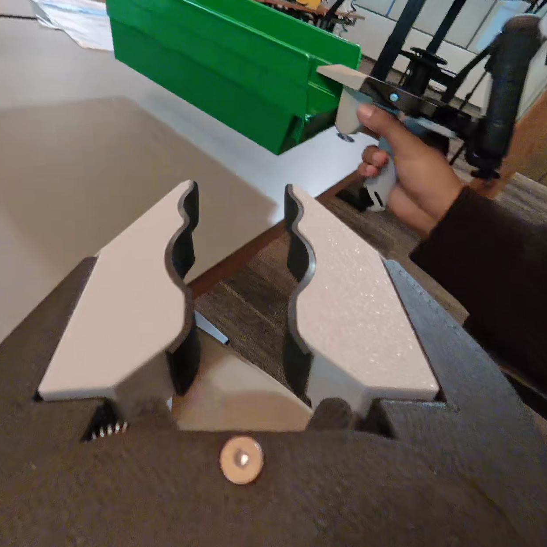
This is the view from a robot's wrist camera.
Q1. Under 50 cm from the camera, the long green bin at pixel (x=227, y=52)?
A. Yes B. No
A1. A

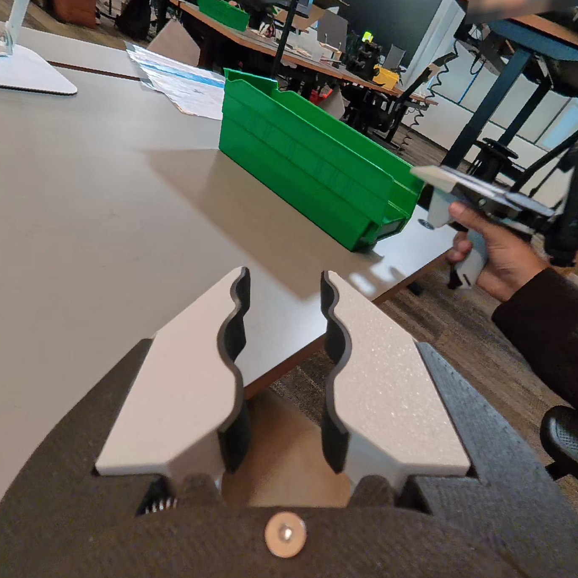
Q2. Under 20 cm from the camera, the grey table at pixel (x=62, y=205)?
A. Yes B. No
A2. B

